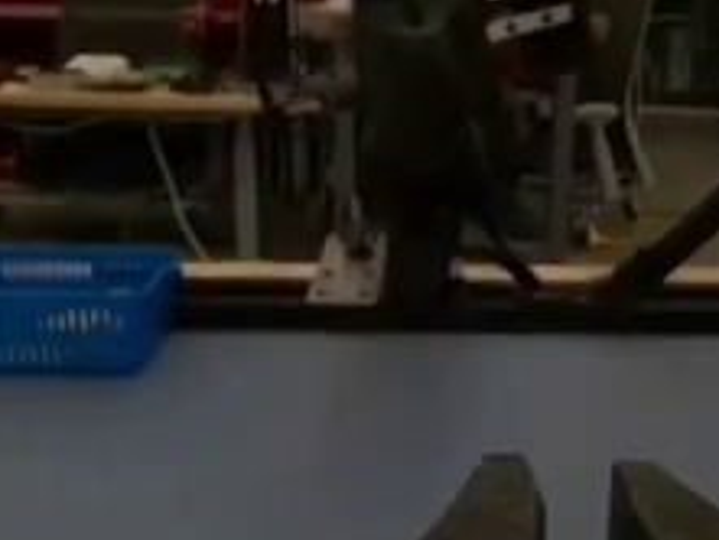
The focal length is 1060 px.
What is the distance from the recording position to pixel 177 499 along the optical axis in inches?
20.30

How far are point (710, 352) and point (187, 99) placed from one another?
2.175 m

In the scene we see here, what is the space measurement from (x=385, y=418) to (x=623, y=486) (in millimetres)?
512

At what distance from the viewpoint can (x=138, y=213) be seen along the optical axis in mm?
3438

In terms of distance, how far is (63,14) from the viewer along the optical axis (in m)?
3.267

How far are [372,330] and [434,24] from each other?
0.884 feet

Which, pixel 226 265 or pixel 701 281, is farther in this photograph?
pixel 226 265

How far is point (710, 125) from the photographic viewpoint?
4.520 metres

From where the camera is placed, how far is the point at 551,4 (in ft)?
1.900

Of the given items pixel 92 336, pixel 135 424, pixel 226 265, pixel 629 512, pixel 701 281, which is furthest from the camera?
pixel 226 265

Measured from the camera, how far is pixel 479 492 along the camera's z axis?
9.6cm

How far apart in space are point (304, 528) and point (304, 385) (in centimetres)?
18.0

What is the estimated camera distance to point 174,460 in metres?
0.560

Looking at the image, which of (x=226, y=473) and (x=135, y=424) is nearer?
(x=226, y=473)

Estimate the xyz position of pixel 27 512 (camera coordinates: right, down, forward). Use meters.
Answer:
(-0.154, 0.114, 0.510)

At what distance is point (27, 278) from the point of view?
0.775m

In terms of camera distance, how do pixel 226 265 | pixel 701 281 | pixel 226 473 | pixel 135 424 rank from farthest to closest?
pixel 226 265 > pixel 701 281 > pixel 135 424 > pixel 226 473

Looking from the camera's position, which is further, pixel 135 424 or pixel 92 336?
pixel 92 336

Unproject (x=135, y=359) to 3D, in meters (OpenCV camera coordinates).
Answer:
(-0.138, 0.057, 0.676)

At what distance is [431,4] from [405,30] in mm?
23

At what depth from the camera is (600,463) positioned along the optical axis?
540 millimetres

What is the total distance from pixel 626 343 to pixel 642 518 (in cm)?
65.8

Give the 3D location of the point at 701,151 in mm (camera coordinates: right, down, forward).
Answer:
(1379, -481, 4157)
